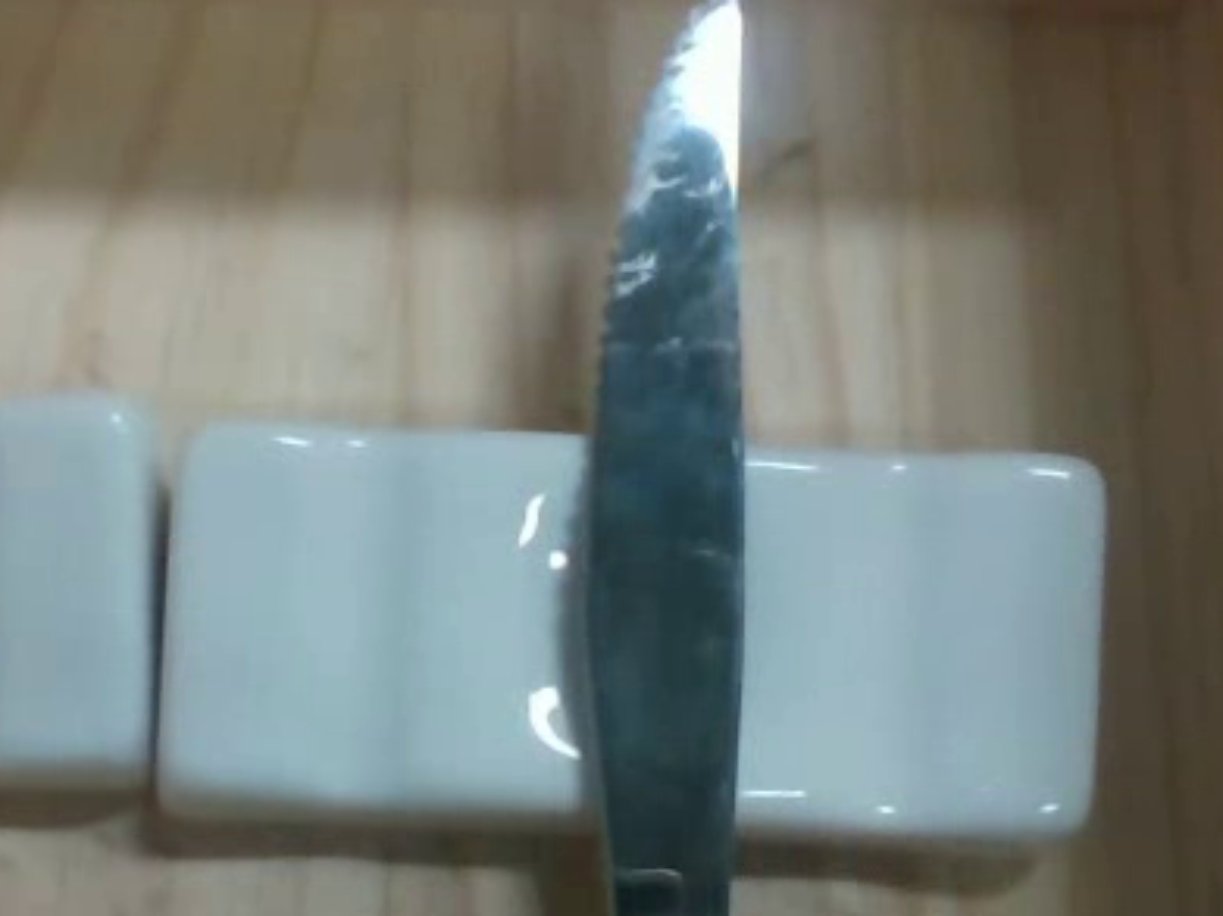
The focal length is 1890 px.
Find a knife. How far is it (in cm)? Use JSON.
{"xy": [664, 476], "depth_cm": 21.8}
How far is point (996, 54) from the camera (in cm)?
25.5
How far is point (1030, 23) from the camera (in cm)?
25.6
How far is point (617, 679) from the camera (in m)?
0.214
